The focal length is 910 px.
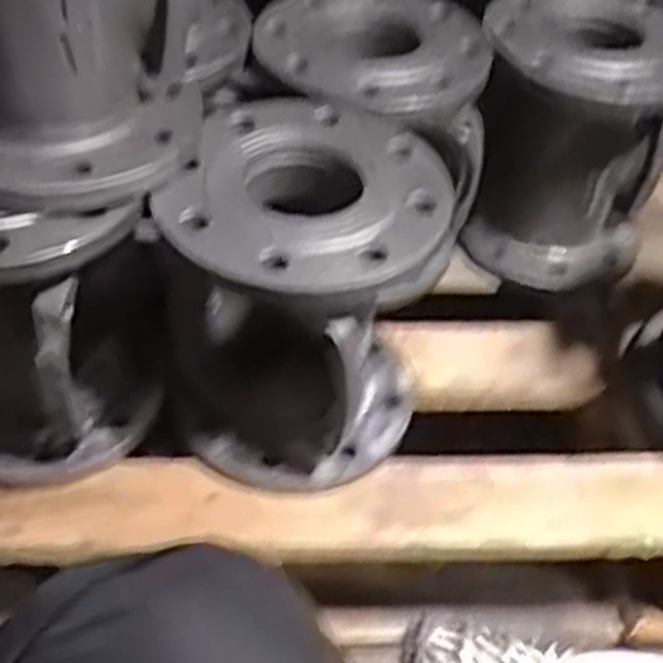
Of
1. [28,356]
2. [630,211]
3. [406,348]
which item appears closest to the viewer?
[28,356]

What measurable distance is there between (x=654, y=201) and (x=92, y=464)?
0.600 m

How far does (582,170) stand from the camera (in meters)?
0.783

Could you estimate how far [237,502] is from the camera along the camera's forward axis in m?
0.675

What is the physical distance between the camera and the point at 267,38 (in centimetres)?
72.6

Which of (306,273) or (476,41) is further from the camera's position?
(476,41)

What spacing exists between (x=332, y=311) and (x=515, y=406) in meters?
0.289

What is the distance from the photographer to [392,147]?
614mm

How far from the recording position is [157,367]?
0.699 m

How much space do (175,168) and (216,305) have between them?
0.132 metres

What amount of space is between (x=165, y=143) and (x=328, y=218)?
0.115 meters

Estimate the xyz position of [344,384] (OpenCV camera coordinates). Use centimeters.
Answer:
(0.9, 3.6, 61.8)

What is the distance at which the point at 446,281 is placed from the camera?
0.845 metres

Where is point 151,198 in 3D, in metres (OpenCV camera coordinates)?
(-0.113, -0.084, 0.573)

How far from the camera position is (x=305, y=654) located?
320 mm

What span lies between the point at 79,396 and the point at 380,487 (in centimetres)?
23.3

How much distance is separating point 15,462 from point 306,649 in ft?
1.400

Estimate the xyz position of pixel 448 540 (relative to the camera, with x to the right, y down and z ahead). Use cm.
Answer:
(8.5, 15.3, 65.8)

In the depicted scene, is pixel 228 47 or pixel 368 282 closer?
pixel 368 282

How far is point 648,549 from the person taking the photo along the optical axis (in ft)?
2.252

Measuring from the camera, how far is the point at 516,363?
78.1cm

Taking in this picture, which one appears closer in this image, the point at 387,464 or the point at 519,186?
the point at 387,464

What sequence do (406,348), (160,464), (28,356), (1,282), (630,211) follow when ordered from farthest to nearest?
(630,211), (406,348), (160,464), (28,356), (1,282)
